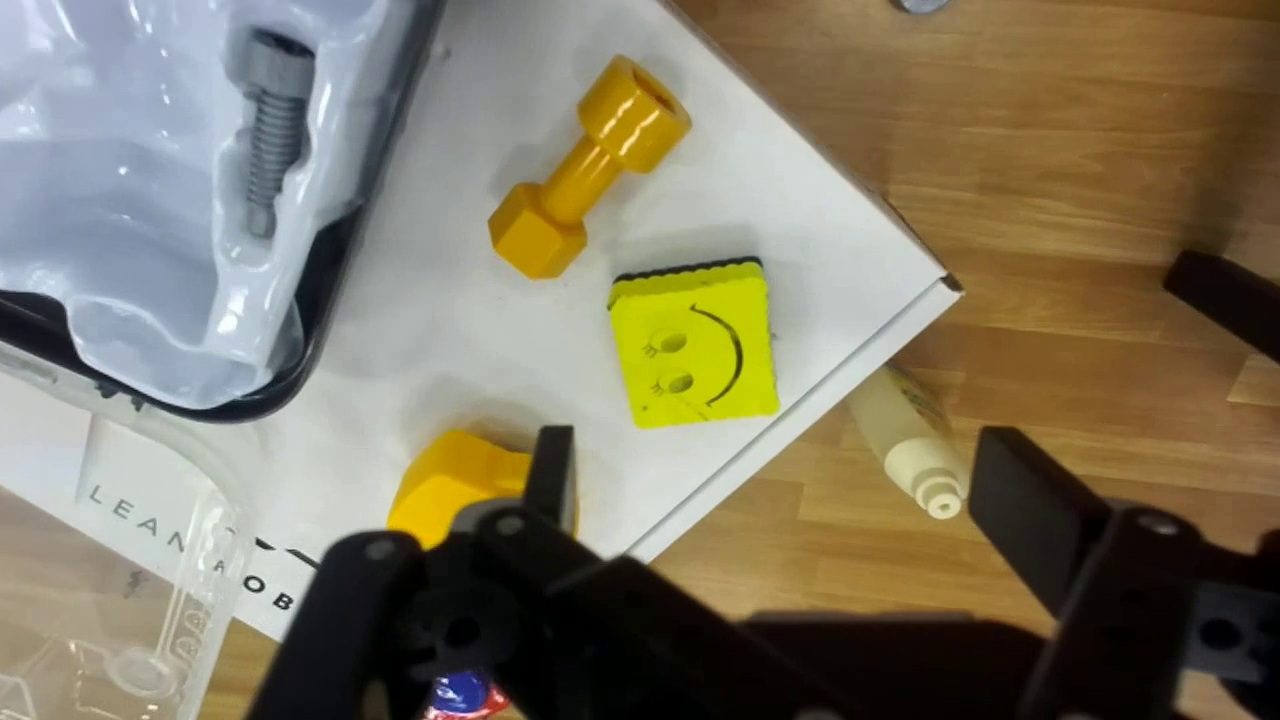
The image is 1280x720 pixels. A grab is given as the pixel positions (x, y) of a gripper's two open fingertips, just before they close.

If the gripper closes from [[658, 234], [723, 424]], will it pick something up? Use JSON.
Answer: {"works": true}

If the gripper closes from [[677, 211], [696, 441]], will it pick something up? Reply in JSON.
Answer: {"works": true}

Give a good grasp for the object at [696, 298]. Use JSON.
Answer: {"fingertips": [[595, 348], [800, 321]]}

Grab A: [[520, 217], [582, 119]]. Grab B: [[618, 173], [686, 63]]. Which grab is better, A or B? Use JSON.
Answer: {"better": "B", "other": "finger_hits_object"}

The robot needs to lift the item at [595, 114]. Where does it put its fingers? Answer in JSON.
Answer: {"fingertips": [[591, 164], [685, 53]]}

